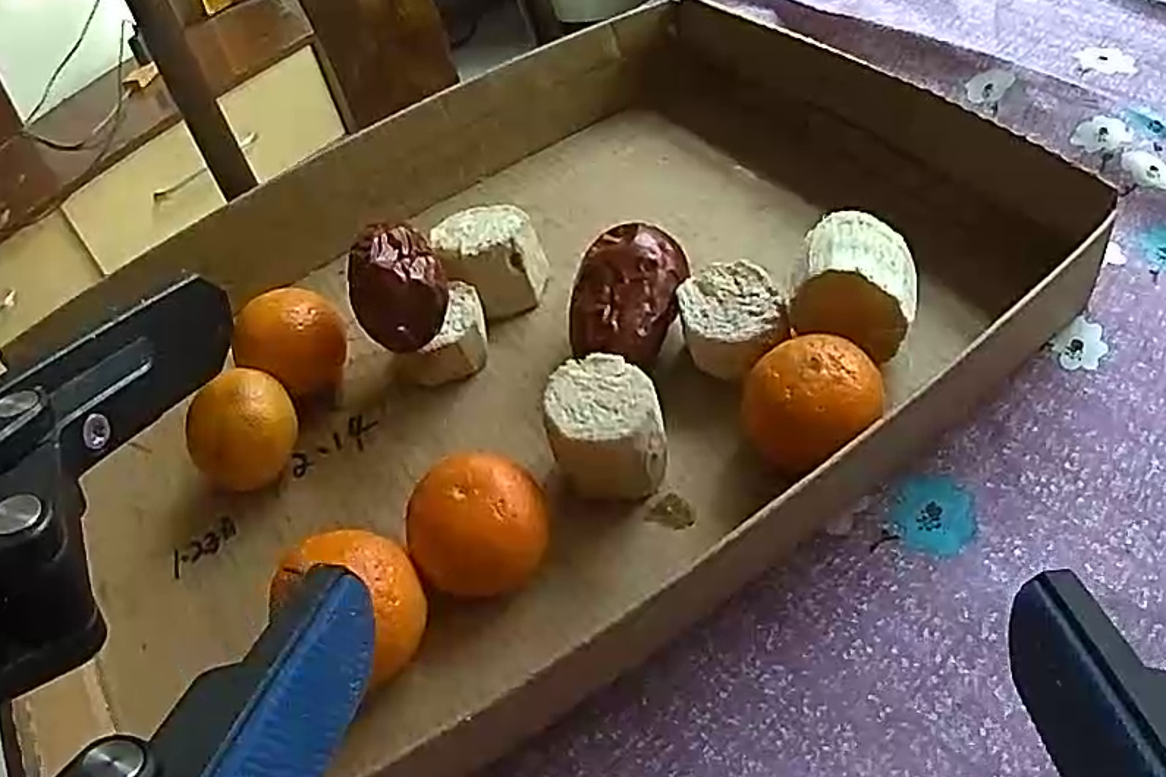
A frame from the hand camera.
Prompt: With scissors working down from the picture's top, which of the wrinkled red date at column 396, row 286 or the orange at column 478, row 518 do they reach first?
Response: The wrinkled red date.

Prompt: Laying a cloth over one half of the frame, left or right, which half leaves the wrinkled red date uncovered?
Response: Right.

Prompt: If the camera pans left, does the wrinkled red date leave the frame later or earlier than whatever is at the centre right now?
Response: Later.

